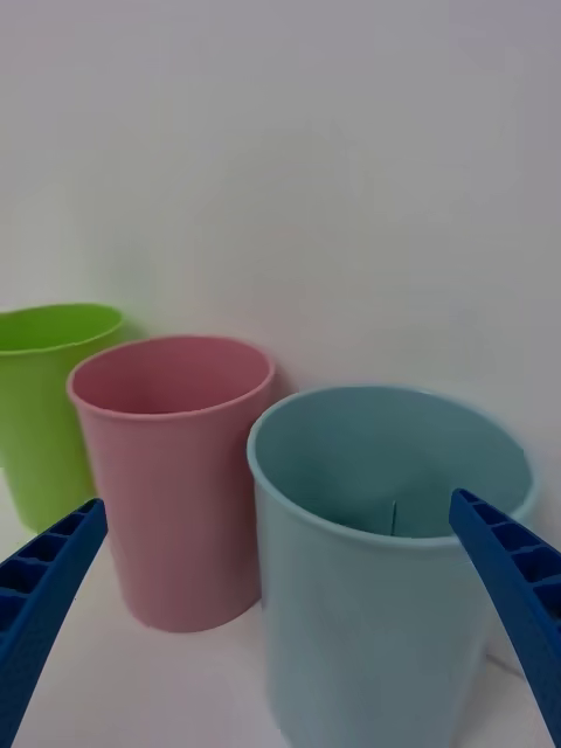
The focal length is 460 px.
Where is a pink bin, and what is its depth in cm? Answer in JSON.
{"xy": [166, 442], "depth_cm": 31.6}
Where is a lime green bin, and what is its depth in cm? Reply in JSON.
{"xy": [43, 458], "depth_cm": 46.3}
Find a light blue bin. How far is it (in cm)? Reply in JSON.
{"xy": [368, 603], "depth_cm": 22.6}
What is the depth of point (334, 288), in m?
0.362
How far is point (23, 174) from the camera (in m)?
0.583
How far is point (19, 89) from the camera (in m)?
0.527
